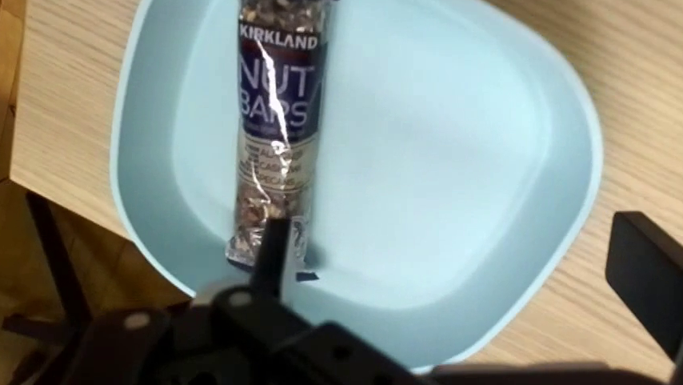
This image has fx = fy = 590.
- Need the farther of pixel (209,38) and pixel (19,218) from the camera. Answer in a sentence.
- In terms of distance to the camera, between pixel (209,38) and pixel (19,218) the larger belongs to pixel (19,218).
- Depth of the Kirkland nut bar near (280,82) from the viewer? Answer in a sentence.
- Seen from the camera, the Kirkland nut bar near (280,82) lies at a depth of 21.8 cm.
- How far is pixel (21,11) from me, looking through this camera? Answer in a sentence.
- From the viewpoint of this photo, pixel (21,11) is 111.6 cm away.
